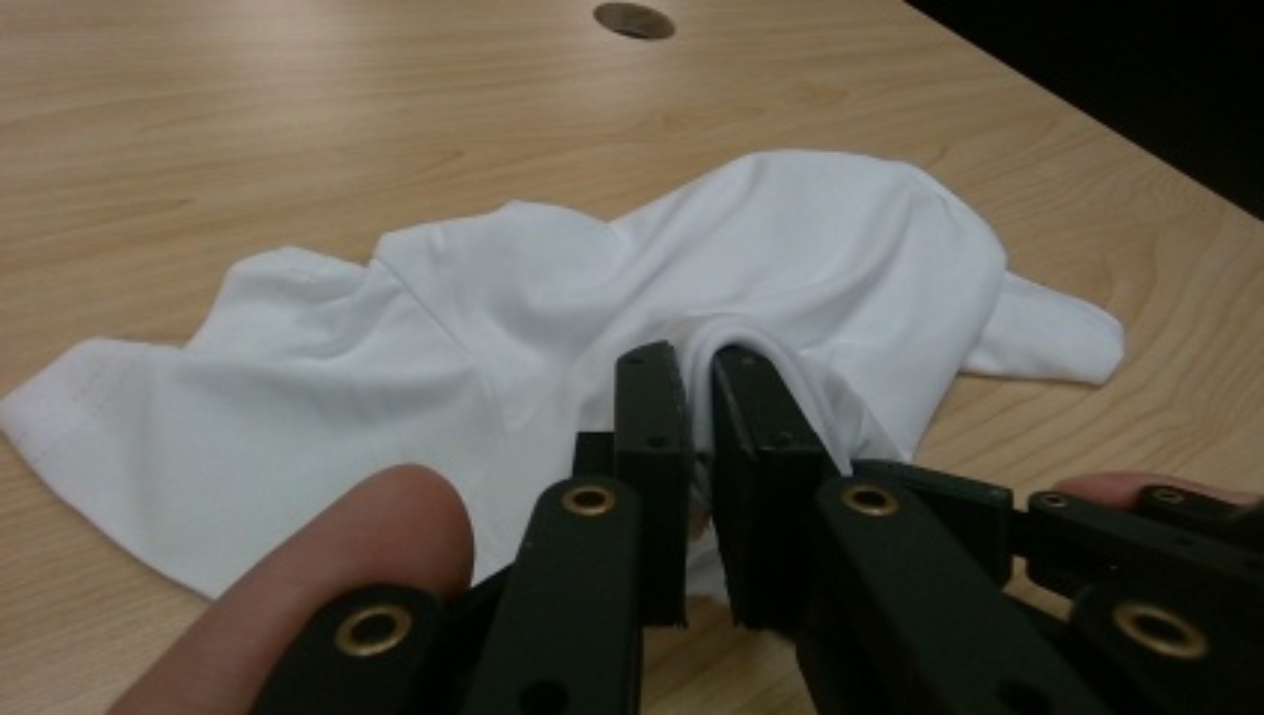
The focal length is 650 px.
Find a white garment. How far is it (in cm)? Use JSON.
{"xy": [493, 344], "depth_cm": 19.1}
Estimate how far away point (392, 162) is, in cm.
25.2
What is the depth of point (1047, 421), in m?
0.23
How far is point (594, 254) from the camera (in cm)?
21.3
